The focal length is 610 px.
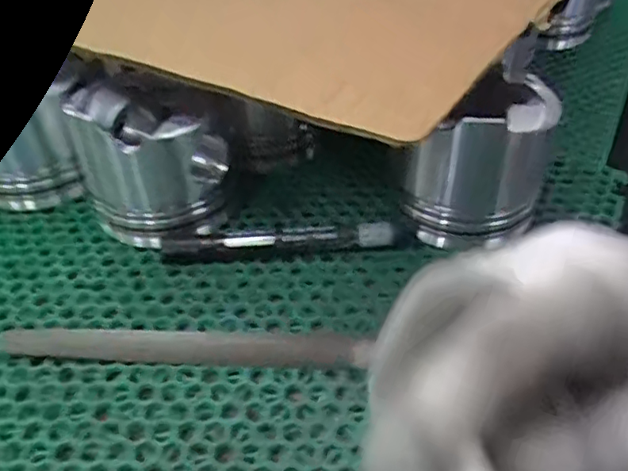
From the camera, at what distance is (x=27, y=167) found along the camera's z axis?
400 mm

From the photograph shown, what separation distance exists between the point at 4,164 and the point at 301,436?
0.265 m

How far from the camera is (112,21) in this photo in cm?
56.4

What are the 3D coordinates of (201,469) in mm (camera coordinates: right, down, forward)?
(-49, 102, 267)

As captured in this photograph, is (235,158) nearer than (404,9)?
Yes

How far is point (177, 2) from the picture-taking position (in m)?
0.540

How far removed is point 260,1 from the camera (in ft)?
1.670

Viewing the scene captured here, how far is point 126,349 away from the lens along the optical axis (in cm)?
31.0

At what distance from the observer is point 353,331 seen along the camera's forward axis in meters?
0.321

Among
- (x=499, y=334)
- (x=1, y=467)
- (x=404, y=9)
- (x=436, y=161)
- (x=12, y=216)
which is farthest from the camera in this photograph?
(x=404, y=9)

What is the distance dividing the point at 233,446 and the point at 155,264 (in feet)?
0.417

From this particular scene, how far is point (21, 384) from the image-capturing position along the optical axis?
0.298 meters

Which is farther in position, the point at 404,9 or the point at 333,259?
the point at 404,9

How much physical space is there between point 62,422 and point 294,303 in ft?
0.421

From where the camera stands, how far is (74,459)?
269mm

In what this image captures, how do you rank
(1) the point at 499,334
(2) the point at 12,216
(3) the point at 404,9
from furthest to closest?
(3) the point at 404,9 > (2) the point at 12,216 > (1) the point at 499,334

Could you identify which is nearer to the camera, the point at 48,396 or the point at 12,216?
the point at 48,396

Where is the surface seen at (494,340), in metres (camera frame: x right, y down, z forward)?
(0.039, 0.022, 0.131)

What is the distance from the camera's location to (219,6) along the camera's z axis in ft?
1.733

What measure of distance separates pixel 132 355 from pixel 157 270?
0.061 m

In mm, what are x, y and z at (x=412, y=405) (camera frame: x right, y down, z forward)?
(21, 36, 130)

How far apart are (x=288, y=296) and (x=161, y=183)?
0.340 ft

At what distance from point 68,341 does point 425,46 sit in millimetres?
360
